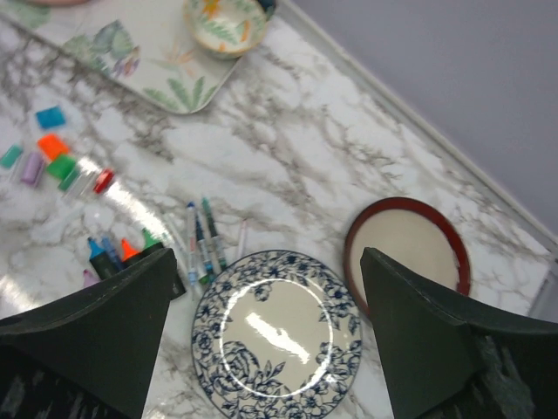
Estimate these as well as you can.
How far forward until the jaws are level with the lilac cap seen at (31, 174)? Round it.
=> Approximately 23 cm
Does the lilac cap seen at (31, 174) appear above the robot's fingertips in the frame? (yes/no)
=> Yes
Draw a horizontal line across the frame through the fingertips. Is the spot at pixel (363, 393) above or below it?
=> Below
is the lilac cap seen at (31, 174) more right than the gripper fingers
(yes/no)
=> No
